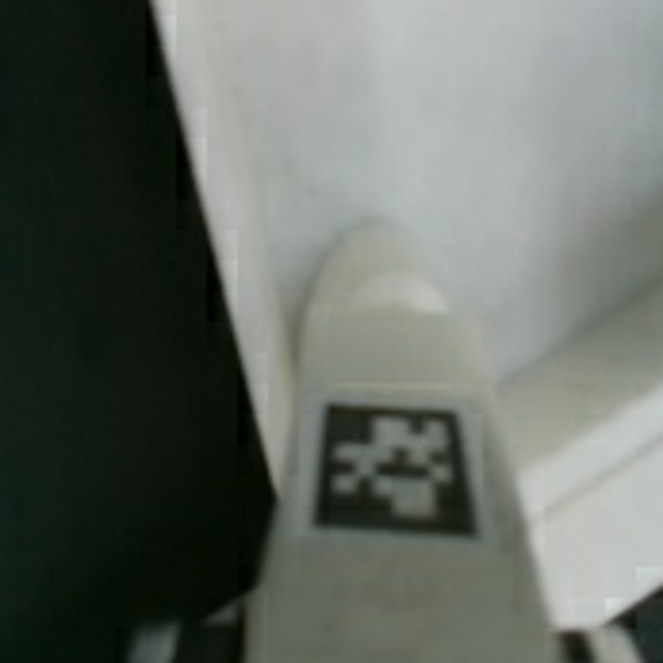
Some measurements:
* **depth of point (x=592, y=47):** 13.9 cm
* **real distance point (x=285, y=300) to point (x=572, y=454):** 6.7 cm
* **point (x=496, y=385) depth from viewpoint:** 15.3 cm
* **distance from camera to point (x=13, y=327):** 14.3 cm
